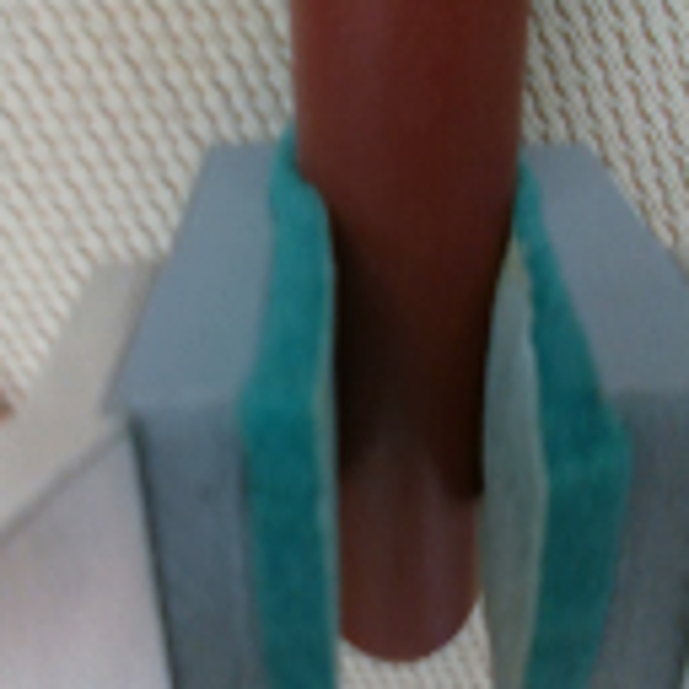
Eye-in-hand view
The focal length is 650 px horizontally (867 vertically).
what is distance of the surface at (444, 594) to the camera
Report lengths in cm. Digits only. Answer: 7.8
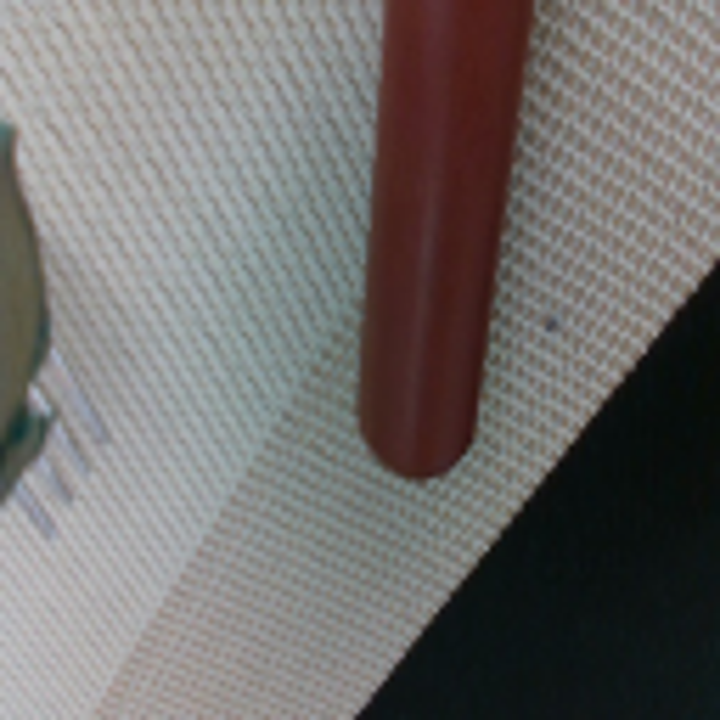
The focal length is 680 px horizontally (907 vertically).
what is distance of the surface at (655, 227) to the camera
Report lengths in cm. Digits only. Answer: 10.6
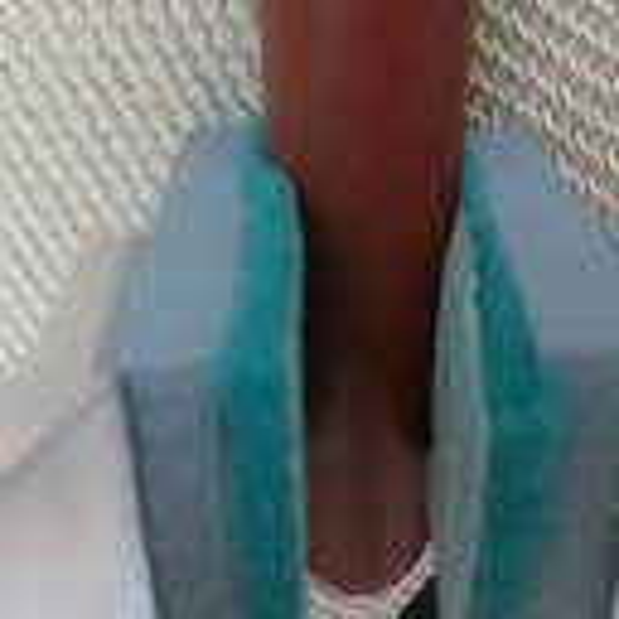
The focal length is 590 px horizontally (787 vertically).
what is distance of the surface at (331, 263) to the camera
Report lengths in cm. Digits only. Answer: 6.1
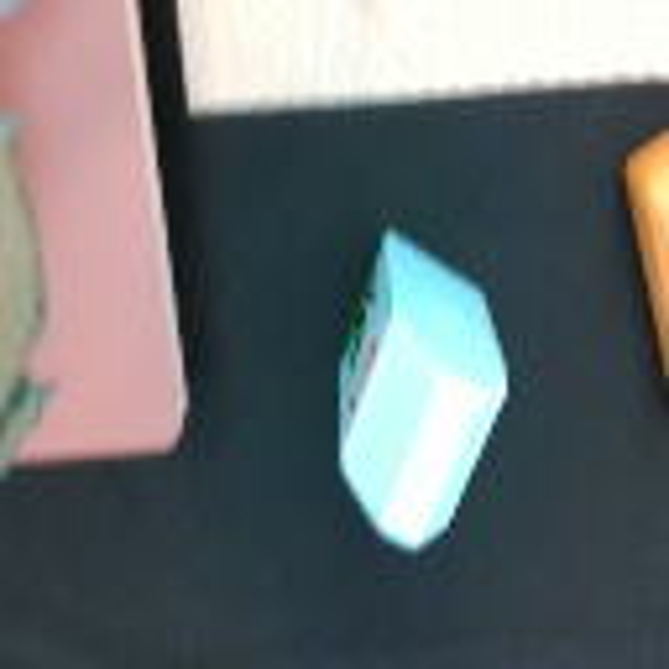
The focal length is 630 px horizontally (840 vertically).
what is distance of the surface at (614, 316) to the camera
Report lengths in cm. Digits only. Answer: 27.9
